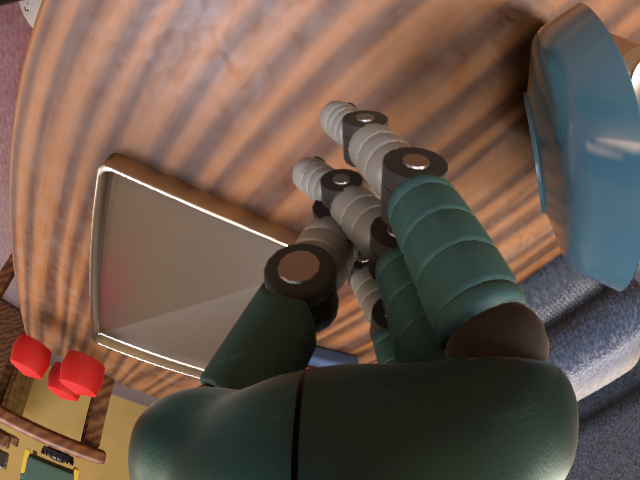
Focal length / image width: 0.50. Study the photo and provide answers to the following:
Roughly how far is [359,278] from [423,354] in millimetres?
77

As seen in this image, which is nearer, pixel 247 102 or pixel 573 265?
pixel 573 265

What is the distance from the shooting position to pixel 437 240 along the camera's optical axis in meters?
0.06

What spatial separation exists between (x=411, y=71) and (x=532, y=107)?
0.12 meters

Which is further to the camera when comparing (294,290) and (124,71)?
(124,71)

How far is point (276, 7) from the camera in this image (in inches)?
9.01

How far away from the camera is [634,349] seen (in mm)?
428

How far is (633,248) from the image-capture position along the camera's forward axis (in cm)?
13.2

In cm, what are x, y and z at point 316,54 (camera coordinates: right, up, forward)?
(-0.3, 17.3, 26.2)

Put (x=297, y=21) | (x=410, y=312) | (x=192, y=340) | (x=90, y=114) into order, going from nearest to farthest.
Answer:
1. (x=410, y=312)
2. (x=297, y=21)
3. (x=90, y=114)
4. (x=192, y=340)

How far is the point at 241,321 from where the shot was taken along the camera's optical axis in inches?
3.39

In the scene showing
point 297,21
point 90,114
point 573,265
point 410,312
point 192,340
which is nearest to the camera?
point 410,312

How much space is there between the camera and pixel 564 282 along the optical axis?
46.7 cm

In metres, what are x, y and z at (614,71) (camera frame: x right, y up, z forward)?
(0.171, 0.098, 0.109)

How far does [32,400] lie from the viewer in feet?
6.31

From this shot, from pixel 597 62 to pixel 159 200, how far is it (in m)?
0.44

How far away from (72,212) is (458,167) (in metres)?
0.54

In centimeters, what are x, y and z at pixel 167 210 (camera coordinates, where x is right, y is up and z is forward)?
(-19.4, 3.7, 37.2)

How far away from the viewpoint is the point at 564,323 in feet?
1.56

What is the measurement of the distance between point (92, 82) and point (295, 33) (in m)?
0.23

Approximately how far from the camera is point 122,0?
0.20 meters

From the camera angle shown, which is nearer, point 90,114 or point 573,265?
point 573,265

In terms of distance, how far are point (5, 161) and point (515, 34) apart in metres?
1.55
